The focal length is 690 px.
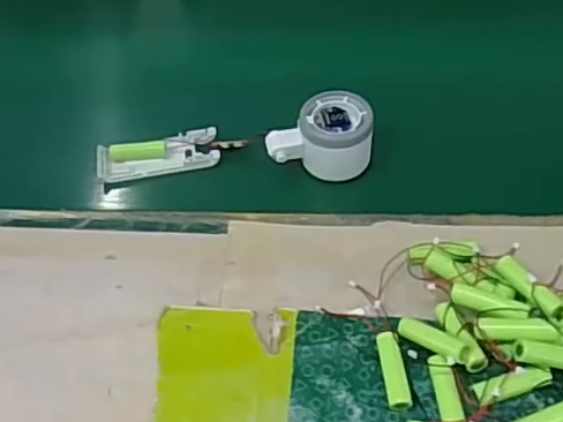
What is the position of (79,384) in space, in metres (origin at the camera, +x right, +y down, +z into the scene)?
(-0.134, 0.115, 0.455)

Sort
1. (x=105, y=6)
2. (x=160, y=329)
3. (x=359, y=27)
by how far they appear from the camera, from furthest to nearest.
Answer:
(x=359, y=27) → (x=105, y=6) → (x=160, y=329)

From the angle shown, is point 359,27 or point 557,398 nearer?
point 557,398

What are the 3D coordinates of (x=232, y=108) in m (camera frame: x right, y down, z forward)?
(-0.080, -0.167, 1.128)

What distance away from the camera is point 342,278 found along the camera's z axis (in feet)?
1.622

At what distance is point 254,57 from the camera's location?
107.3 centimetres

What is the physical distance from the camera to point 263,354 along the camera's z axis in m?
0.460

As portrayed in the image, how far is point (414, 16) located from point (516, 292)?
0.666m

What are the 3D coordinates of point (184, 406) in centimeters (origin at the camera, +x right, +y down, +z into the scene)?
(-6.2, 12.5, 44.1)

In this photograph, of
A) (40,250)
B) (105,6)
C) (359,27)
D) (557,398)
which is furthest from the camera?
(359,27)

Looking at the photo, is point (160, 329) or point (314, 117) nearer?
point (160, 329)

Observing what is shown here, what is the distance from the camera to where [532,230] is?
0.518 m

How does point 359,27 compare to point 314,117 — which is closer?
point 314,117

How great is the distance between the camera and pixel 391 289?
0.492m

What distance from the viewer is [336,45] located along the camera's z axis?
106.8cm

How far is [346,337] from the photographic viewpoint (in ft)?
1.529

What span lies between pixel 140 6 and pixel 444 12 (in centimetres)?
44.3

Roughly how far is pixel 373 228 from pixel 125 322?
0.193 m

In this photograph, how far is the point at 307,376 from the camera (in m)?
0.451

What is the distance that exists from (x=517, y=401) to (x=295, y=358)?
5.51 inches

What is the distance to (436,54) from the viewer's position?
107.4 cm

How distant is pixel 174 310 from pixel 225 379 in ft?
0.217

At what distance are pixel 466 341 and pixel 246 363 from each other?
0.141 meters
